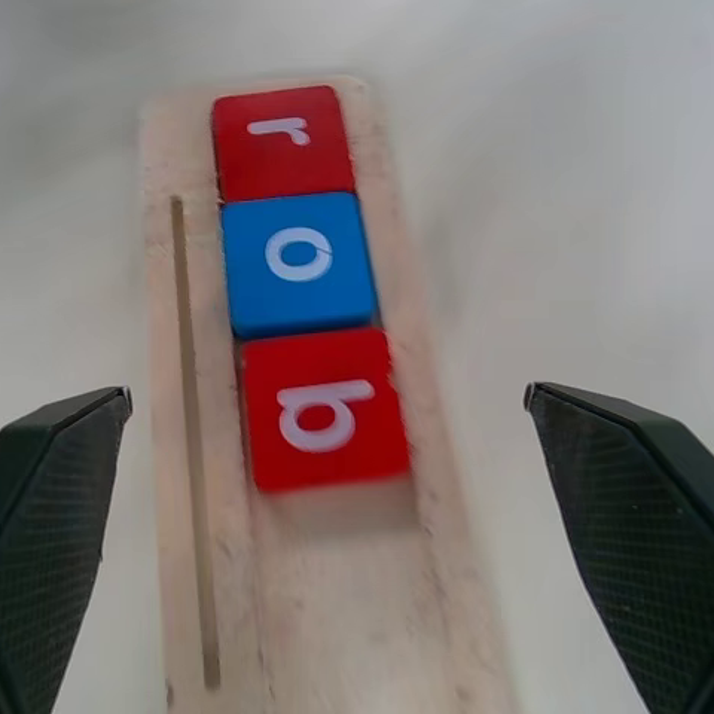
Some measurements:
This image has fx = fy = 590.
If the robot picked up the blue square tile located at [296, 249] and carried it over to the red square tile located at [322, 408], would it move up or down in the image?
down
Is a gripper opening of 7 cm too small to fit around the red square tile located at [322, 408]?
no
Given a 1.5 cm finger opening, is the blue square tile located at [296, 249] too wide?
yes
